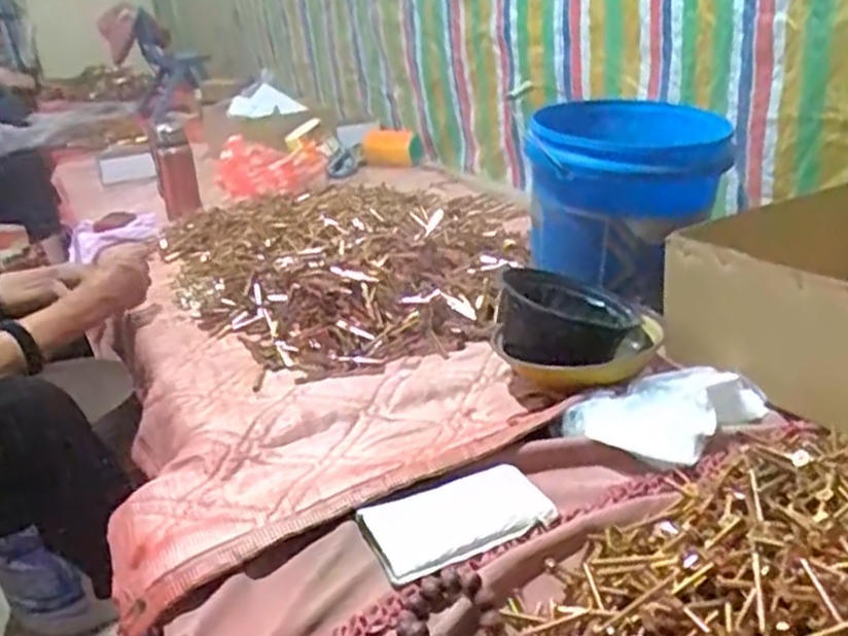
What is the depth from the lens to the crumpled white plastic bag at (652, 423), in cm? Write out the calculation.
Opposite edges: (562, 436), (764, 395)
Actual size parallel to the image plane ≈ 21.2 cm
Size in the image = √((764 − 562)² + (436 − 395)²) = 206 px
Focal length ≈ 760 px
Distance = focal length × actual size ÷ size in the image = 760 × 21.2 ÷ 206 = 78.2 cm
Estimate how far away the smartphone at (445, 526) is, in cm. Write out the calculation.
Opposite edges: (374, 551), (536, 486)
Actual size parallel to the image plane ≈ 15.6 cm
Size in the image = √((536 − 374)² + (551 − 486)²) = 175 px
Distance = focal length × actual size ÷ size in the image = 760 × 15.6 ÷ 175 = 67.7 cm
